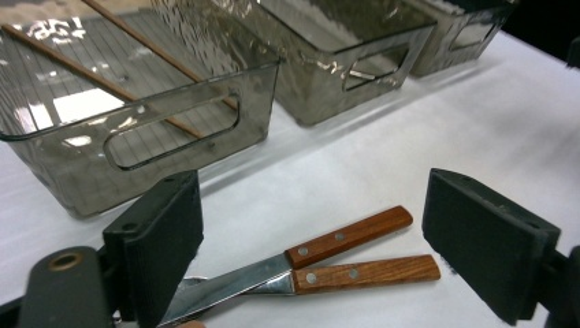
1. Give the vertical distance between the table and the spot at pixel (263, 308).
It's 0 inches up.
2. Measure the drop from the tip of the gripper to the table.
The drop is 4 inches.
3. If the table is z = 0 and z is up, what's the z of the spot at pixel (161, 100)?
It's 3 inches up.
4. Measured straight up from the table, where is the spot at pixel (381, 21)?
Its height is 2 inches.
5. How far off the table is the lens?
The camera is at 7 inches.
